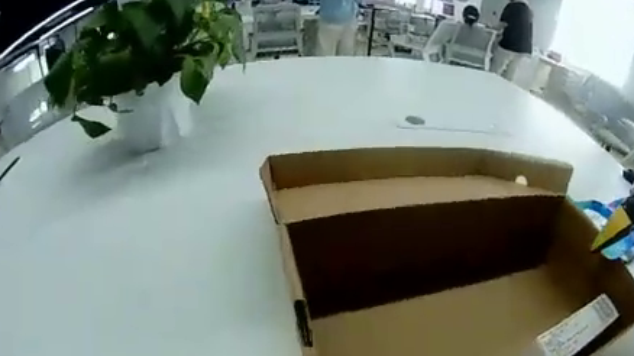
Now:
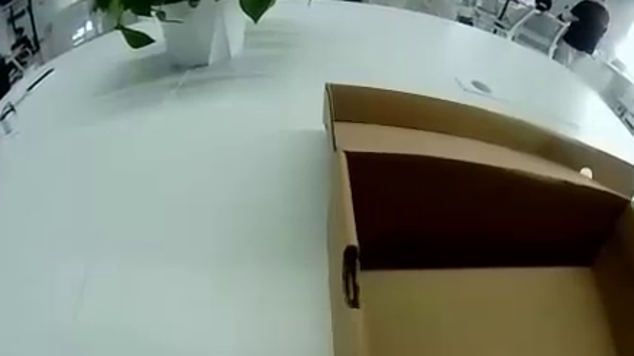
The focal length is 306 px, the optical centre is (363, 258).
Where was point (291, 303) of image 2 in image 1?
[267, 355]
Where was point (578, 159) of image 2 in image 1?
[510, 171]
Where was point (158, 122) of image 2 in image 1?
[126, 208]
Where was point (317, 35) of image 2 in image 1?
[257, 100]
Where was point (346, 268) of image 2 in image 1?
[298, 317]
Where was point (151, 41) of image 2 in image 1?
[107, 129]
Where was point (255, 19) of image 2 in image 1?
[197, 100]
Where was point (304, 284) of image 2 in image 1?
[275, 337]
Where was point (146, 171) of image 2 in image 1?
[124, 257]
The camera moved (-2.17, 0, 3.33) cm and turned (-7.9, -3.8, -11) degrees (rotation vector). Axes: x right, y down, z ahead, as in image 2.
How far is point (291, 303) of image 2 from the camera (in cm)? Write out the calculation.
Match in image 1: (267, 355)
Lens distortion: too large to triangulate
Depth ~ 20.6 cm
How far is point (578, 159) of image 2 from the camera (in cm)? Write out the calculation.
Match in image 1: (510, 171)
Lens distortion: too large to triangulate
Depth ~ 28.9 cm
